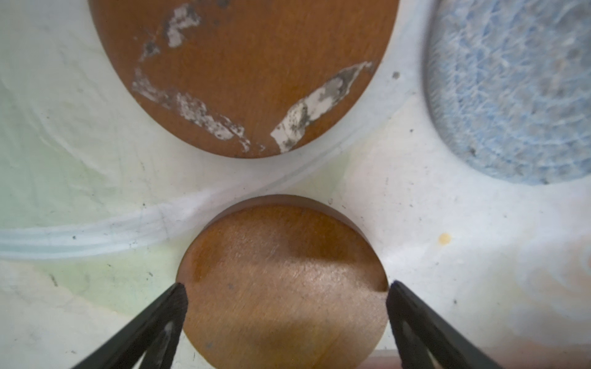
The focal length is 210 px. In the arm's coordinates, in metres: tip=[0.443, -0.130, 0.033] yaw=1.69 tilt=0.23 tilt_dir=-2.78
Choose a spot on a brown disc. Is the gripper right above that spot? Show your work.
Brown disc: at (282, 275)
Spot straight below the gripper: (287, 282)
Gap right in the picture ≈ -0.003 m
Gap up in the picture ≈ 0.003 m
Picture right, in the arm's axes = (cos(yaw), sin(yaw)) = (cos(1.69), sin(1.69)) = (-0.119, 0.993)
Picture up, in the arm's axes = (-sin(yaw), cos(yaw)) = (-0.993, -0.119)
Move = gap right × picture right + gap up × picture up = -0.003 × (-0.119, 0.993) + 0.003 × (-0.993, -0.119) = (-0.003, -0.003) m
New position = tip + move = (0.443, -0.130) + (-0.003, -0.003) = (0.440, -0.133) m
Distance to move = √((-0.003)² + (-0.003)²) = 0.004 m
Lined up (within 0.02 m)? 0.004 < 0.02, so yes
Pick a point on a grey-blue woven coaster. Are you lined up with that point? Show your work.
Grey-blue woven coaster: at (509, 59)
Spot straight below the gripper: (287, 282)
Gap right in the picture ≈ 0.084 m
Gap up in the picture ≈ 0.093 m
Picture right, in the arm's axes = (cos(yaw), sin(yaw)) = (cos(1.69), sin(1.69)) = (-0.119, 0.993)
Picture up, in the arm's axes = (-sin(yaw), cos(yaw)) = (-0.993, -0.119)
Move = gap right × picture right + gap up × picture up = 0.084 × (-0.119, 0.993) + 0.093 × (-0.993, -0.119) = (-0.102, 0.072) m
New position = tip + move = (0.443, -0.130) + (-0.102, 0.072) = (0.341, -0.058) m
Distance to move = √((-0.102)² + 0.072²) = 0.125 m
Lined up (within 0.02 m)? 0.125 ≥ 0.02, so no
